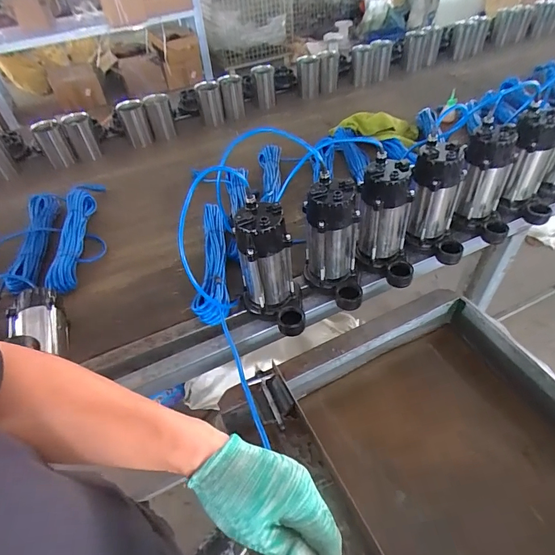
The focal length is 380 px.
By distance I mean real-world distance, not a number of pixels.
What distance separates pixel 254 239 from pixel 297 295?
0.698 feet

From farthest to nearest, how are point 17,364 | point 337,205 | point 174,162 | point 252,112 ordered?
point 252,112
point 174,162
point 337,205
point 17,364

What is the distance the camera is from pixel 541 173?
914 millimetres

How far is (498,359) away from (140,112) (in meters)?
1.399

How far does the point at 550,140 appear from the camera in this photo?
838mm

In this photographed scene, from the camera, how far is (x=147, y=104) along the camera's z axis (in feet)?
4.483

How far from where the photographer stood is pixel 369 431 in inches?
30.85

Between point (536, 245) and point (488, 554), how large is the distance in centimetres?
196.4

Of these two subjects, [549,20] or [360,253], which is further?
[549,20]

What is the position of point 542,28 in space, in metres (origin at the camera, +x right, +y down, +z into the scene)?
(1.311, -1.236, 1.853)

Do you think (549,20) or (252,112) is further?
(549,20)

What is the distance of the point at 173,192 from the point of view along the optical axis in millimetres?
1190

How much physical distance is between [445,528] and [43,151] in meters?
1.677

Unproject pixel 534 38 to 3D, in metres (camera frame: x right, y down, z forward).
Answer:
(1.282, -1.192, 1.863)

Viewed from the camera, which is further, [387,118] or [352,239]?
[387,118]

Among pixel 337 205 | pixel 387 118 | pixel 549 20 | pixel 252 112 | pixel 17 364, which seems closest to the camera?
pixel 17 364

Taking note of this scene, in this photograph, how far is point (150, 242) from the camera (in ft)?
3.342

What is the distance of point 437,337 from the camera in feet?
2.840

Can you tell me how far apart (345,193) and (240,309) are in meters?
0.335

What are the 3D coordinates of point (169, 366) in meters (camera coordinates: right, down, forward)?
(-0.210, 0.173, 0.729)

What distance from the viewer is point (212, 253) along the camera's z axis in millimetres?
931

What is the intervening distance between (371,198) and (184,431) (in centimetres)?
57.2

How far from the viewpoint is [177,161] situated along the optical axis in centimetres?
129.5
